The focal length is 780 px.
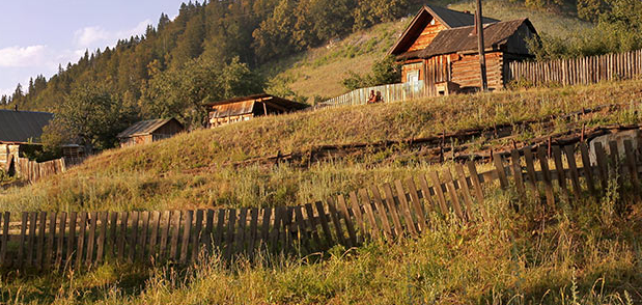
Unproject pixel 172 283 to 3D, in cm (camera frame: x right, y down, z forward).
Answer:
(-198, 174, 1015)

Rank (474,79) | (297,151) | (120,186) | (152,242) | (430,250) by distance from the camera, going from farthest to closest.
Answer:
(474,79)
(297,151)
(120,186)
(152,242)
(430,250)

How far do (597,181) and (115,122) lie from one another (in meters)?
56.7

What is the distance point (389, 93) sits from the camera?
52625 millimetres

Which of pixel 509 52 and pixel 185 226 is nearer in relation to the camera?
pixel 185 226

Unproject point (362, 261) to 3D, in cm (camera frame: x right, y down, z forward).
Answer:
(52, 144, 1025)

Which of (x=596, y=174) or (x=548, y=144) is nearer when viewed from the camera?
(x=596, y=174)

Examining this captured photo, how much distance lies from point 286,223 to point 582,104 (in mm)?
20966

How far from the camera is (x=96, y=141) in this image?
6199cm

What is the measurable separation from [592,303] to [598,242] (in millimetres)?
1880

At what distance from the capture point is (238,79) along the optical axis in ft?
233

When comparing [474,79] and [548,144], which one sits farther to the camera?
[474,79]

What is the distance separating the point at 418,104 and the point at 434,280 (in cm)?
2614

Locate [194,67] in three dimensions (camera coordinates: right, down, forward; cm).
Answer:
(-1180, -775, 7167)

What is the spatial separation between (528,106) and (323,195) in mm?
17140

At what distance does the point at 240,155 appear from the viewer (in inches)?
1251

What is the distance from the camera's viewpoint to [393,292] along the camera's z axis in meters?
8.99

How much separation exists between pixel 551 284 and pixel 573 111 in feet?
71.1

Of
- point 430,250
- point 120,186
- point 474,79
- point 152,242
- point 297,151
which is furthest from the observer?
point 474,79

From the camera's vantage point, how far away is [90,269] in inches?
474

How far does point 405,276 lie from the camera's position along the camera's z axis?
30.4 ft

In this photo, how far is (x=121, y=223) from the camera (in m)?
12.3

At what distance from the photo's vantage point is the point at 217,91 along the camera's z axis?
227 feet
